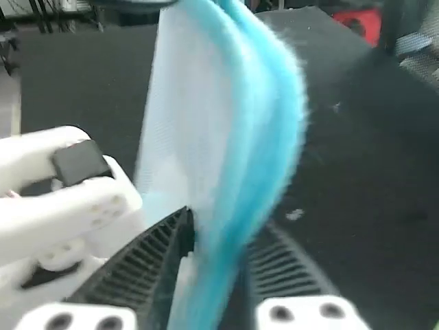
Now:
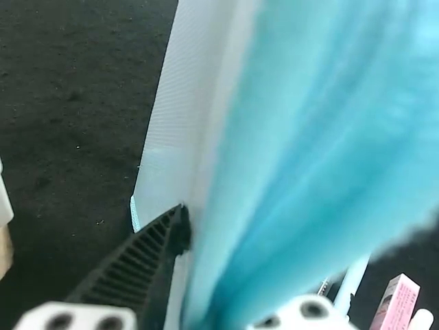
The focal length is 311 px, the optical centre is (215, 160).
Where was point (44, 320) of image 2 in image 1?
on the gripper
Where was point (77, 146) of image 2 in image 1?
hidden
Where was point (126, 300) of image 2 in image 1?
on the gripper
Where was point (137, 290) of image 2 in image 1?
on the gripper
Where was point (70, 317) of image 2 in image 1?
on the gripper
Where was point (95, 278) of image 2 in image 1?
on the gripper
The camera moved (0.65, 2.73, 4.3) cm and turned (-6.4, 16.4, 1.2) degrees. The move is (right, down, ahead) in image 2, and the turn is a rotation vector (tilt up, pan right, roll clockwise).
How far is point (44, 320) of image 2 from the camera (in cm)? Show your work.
Match in image 1: it moves with the camera, so can't triangulate
Depth by eye ≈ 6.9 cm
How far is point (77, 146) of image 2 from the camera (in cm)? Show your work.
Match in image 1: hidden, so can't triangulate
Depth by eye ≈ 24.1 cm
